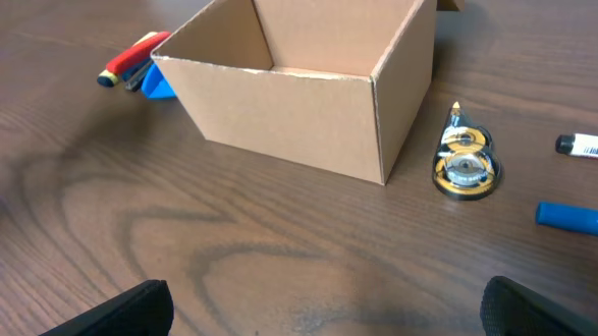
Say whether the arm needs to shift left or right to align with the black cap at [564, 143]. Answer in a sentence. Relative to the gripper, the black cap at [564, 143] is on the right.
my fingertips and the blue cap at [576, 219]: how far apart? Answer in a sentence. The blue cap at [576, 219] is located 19 centimeters from the end effector's fingertips.
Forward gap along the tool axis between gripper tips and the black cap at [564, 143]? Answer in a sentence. Along the tool axis, the black cap at [564, 143] sits beyond the tool tip by 16 centimeters.
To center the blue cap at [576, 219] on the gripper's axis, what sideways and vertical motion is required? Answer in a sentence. The in-plane displacement from the gripper axis to the blue cap at [576, 219] amounts to 16 centimeters right and 3 centimeters down.
